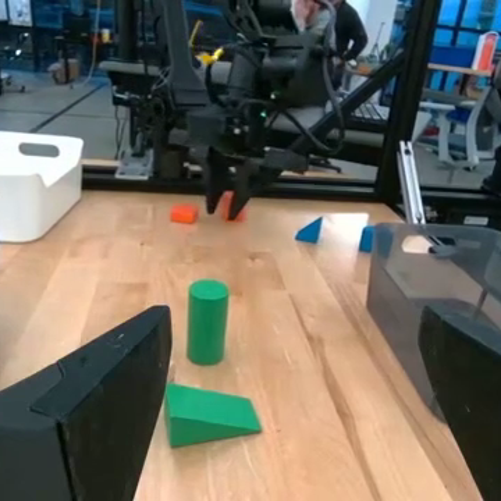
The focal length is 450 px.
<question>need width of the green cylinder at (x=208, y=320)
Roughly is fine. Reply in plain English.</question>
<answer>Looks like 3 cm.</answer>
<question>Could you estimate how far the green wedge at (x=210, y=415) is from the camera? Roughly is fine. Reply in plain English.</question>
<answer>It's about 28 cm away.</answer>
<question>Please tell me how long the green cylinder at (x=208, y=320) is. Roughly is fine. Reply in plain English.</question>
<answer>Around 7 cm long.</answer>
